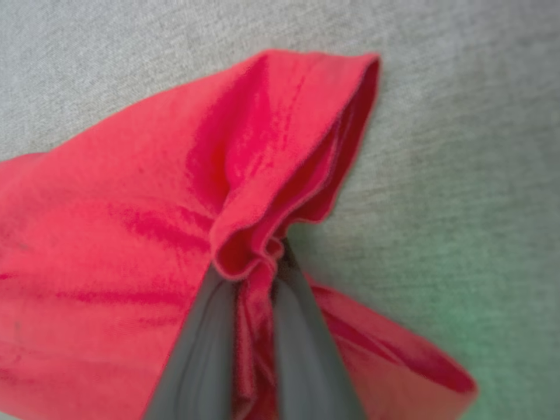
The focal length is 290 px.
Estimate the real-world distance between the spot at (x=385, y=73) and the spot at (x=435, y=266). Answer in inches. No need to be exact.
2 in or so.
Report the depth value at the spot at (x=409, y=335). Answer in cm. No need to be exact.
It's about 8 cm away.
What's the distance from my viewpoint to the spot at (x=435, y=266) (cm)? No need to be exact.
It's 8 cm away.
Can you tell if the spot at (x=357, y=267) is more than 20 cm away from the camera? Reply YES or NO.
NO
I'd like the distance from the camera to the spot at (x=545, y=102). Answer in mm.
Depth: 72 mm.
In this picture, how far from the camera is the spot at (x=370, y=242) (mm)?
Its depth is about 86 mm.
